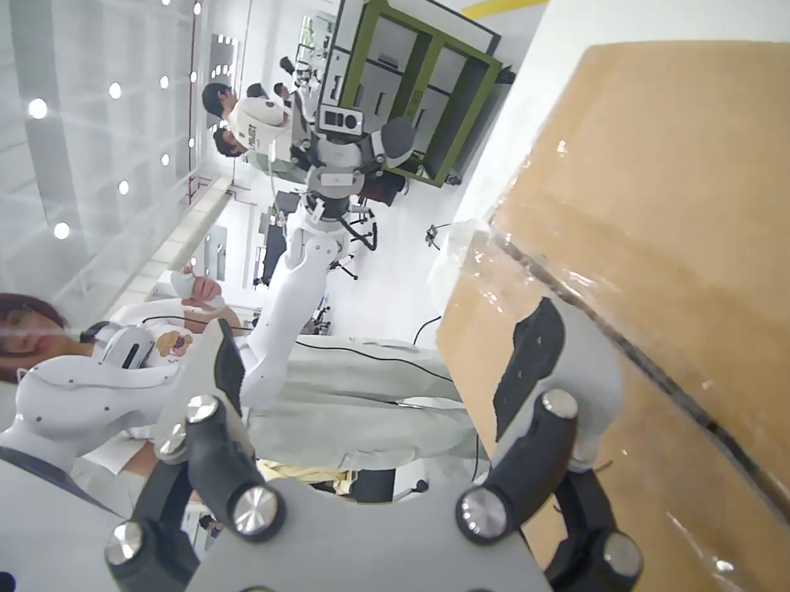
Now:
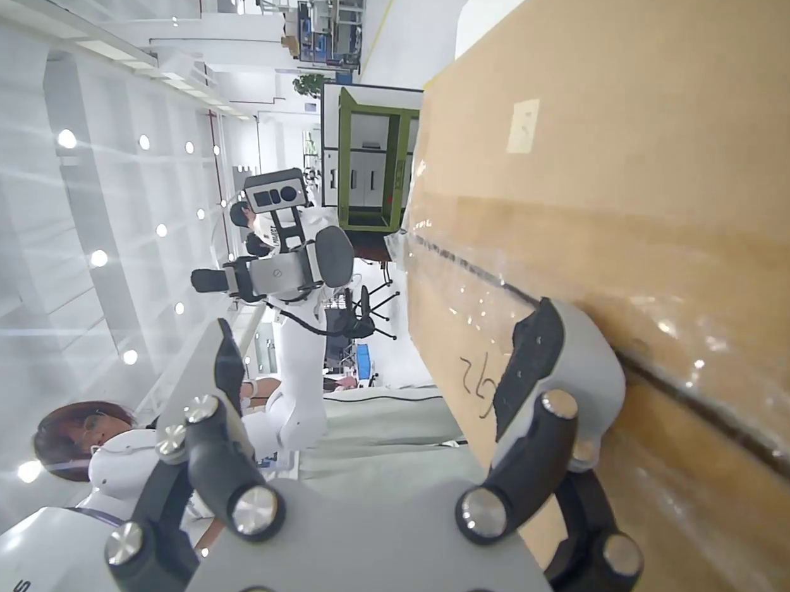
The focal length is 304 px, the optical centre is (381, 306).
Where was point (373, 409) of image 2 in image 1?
[335, 360]
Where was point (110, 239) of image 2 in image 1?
[54, 87]
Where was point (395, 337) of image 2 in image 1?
[356, 277]
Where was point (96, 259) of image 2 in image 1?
[34, 109]
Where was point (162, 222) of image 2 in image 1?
[117, 80]
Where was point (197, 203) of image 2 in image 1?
[162, 68]
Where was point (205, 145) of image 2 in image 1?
out of view
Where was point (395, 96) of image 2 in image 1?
[431, 11]
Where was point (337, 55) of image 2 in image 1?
out of view
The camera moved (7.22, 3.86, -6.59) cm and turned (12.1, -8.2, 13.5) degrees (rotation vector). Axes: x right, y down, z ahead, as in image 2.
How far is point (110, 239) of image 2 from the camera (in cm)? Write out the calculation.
Same point in image 1: (54, 87)
Lens distortion: too large to triangulate
Depth ~ 396.7 cm
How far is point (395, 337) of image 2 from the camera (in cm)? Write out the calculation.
Same point in image 1: (356, 277)
Lens distortion: small
Corrected for the turn = (356, 277) rotated by (-12.1, 8.2, -13.5) degrees = (401, 342)
Parallax in x = 401 - 395 = 6 px, too small to triangulate
Depth ~ 353.0 cm
